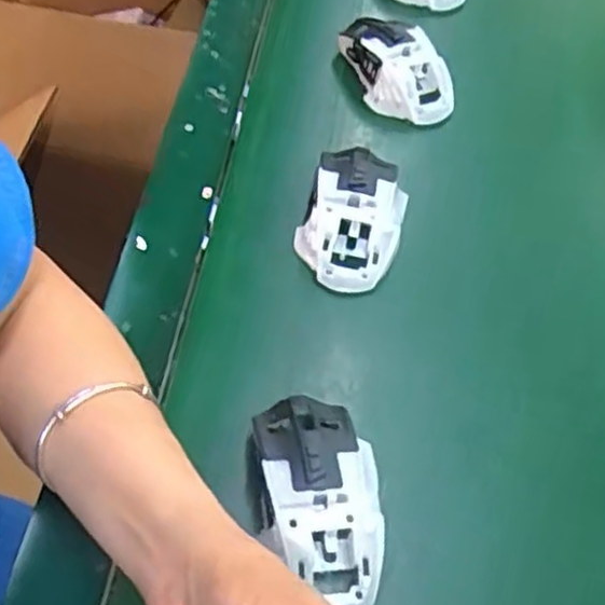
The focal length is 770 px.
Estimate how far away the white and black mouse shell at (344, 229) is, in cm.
51.6
